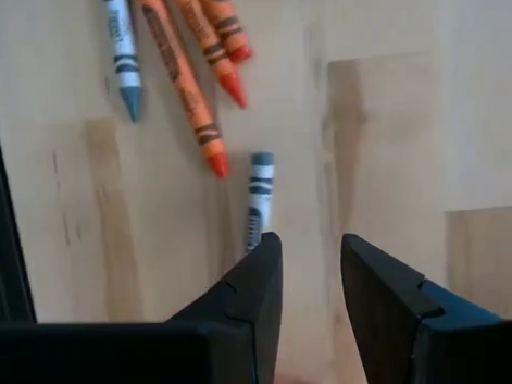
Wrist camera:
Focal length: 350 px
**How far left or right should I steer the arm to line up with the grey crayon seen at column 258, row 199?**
left by 0.8 inches

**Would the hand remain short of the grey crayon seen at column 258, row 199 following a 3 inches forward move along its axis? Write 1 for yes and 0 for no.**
0

